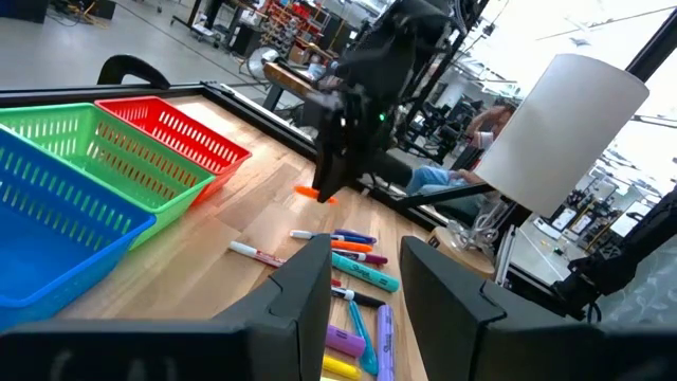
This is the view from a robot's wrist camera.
Q: Imagine wiping the image blank with a sideways stroke beginning at the left border. Does the red basket @ column 144, row 111 vanish ahead of the centre point?
A) yes B) no
A: A
Q: Of right or left, which half of the picture contains the part of the green basket @ column 109, row 151?
A) left B) right
A: A
